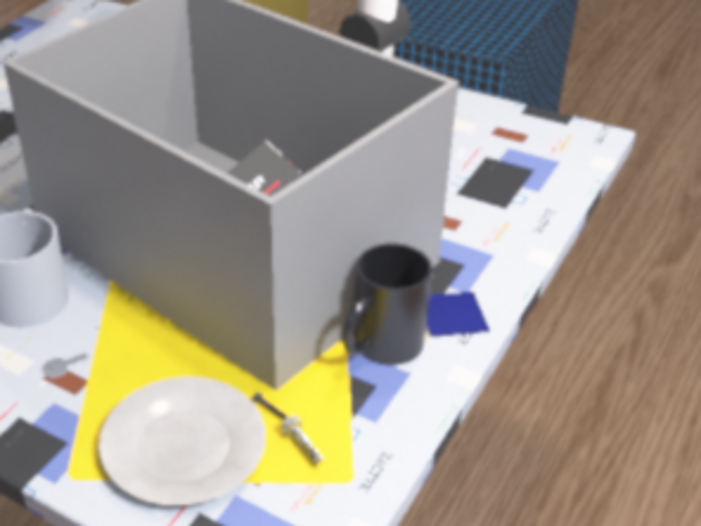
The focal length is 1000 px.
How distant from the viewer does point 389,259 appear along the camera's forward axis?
987 millimetres

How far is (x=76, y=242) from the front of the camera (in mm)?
1081

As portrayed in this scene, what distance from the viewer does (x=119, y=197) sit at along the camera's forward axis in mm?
970

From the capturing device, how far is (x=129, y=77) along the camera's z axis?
1.136 metres

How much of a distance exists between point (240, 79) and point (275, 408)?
428 mm

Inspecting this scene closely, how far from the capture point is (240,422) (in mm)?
906

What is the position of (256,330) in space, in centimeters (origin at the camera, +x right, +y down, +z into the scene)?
(-8.7, 6.2, 92.1)

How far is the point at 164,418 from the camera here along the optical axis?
35.99 inches

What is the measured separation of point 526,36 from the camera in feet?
8.196

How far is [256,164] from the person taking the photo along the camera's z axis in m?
1.038

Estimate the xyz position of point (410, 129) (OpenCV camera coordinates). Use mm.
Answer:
(54, -123, 938)

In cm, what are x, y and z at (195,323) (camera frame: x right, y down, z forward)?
(-15.5, 6.0, 99.2)

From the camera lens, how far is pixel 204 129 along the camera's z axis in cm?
125.8

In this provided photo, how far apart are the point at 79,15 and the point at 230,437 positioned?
93.7 centimetres
